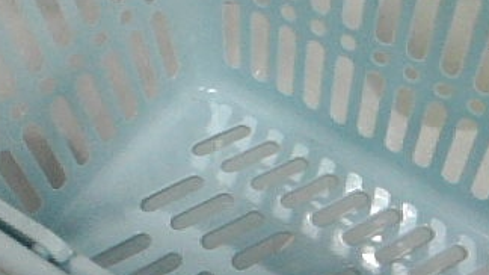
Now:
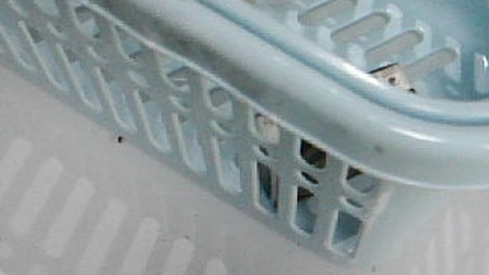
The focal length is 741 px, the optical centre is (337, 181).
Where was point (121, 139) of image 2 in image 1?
out of view
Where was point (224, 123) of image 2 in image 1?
out of view
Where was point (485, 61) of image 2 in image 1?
out of view
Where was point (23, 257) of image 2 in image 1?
out of view
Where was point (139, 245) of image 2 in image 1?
out of view
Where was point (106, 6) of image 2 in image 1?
out of view
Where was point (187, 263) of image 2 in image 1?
out of view
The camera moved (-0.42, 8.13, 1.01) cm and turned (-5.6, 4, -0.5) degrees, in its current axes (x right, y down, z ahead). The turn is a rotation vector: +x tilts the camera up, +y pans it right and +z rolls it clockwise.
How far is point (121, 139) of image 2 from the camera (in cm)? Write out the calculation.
In image 1: out of view, so can't triangulate
Estimated depth ≈ 37.7 cm
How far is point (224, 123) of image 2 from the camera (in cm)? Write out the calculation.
In image 1: out of view, so can't triangulate
Estimated depth ≈ 27.9 cm
